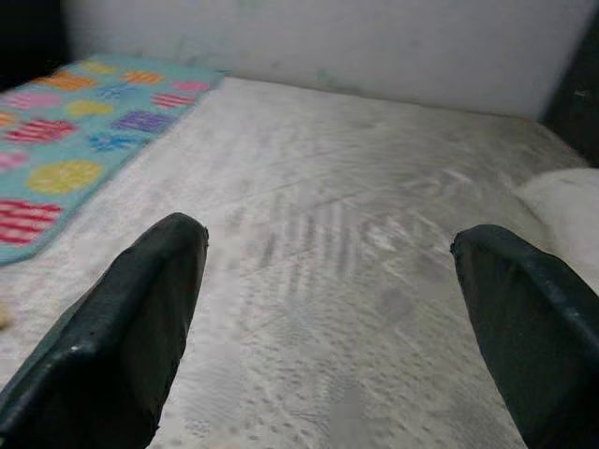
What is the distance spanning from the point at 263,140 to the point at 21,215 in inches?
21.72

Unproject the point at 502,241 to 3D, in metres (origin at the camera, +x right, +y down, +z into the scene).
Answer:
(0.045, 0.004, 0.085)

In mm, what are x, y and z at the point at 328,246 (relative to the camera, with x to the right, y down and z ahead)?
(50, 43, 666)

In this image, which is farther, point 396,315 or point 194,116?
point 194,116

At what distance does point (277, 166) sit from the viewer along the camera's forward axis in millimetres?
883

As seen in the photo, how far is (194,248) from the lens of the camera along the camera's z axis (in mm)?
91

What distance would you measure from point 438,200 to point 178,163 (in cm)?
58.8

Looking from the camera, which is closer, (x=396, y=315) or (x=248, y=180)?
(x=396, y=315)

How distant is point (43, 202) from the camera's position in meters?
0.666

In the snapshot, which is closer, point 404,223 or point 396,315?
point 396,315

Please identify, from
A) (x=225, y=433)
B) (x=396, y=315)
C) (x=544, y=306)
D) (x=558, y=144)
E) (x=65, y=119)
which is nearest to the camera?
(x=544, y=306)

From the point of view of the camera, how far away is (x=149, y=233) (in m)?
0.084

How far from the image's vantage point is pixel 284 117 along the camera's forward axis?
1.156 metres

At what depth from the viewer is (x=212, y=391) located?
42.6cm

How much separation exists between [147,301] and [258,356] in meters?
0.433

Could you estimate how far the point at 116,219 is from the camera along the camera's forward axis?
65.5 centimetres

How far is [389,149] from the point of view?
1.066 m

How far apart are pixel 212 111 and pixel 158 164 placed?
1.166ft

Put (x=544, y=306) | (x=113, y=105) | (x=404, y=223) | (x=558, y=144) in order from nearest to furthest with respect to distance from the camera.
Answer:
(x=544, y=306) < (x=404, y=223) < (x=113, y=105) < (x=558, y=144)

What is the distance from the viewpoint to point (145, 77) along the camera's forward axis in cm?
127.4

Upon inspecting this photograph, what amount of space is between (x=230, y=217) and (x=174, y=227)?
619 millimetres

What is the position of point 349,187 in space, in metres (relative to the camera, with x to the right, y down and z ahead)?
(0.109, -0.076, 0.848)

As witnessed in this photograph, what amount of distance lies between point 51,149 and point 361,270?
0.709m
